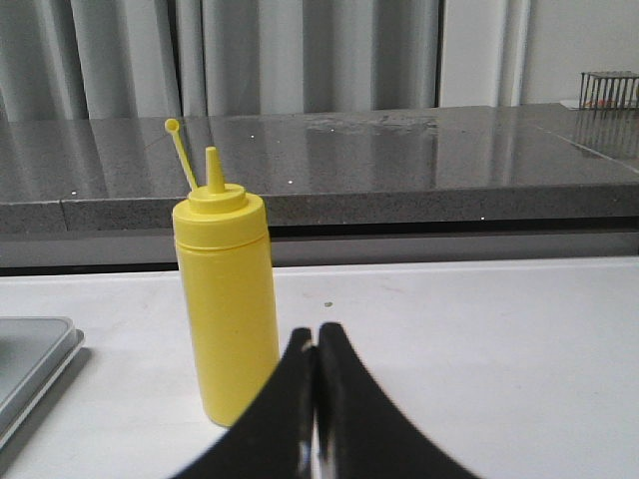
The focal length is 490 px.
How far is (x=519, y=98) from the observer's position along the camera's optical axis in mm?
1084

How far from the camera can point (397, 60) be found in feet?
3.726

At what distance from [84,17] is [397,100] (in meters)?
0.724

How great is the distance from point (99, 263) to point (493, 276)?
479 millimetres

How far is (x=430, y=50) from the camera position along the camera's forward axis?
1.086 meters

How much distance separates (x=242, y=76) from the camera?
3.837 ft

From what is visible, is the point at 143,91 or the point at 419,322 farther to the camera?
the point at 143,91

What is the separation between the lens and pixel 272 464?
0.208ft

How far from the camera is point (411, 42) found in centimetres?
110.6

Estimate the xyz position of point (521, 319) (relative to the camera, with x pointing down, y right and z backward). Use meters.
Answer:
(0.089, 0.198, -0.479)

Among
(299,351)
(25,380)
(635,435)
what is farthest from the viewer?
(25,380)

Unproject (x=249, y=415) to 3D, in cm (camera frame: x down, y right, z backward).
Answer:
(2.9, -1.0, -7.6)

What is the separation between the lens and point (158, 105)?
1.153 m

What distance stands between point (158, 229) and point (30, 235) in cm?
15.9

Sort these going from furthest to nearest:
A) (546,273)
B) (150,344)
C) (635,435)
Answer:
1. (546,273)
2. (150,344)
3. (635,435)

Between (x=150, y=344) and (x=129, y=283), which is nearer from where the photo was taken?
(x=150, y=344)

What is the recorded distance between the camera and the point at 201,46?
3.653 feet

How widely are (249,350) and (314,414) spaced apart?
26.9cm

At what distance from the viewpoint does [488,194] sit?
21.93 inches

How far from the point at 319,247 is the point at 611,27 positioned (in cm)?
87.5

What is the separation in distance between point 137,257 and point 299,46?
691mm

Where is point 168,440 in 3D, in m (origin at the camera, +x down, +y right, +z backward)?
(0.152, -0.106, -0.355)

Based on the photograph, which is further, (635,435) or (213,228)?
(635,435)
